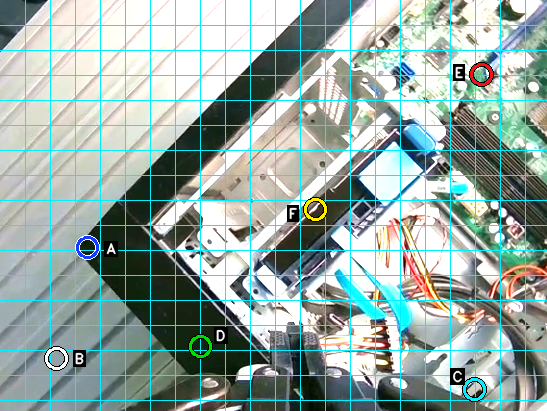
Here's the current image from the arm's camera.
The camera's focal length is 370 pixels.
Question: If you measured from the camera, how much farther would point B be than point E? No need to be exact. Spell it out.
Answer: seven centimetres

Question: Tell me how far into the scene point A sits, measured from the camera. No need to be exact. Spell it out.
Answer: nineteen centimetres

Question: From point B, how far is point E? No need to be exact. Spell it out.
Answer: forty-nine centimetres

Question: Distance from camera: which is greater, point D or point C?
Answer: point C

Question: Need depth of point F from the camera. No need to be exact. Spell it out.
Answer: nineteen centimetres

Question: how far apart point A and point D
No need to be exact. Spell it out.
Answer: eight centimetres

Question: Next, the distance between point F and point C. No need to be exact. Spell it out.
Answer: twenty-five centimetres

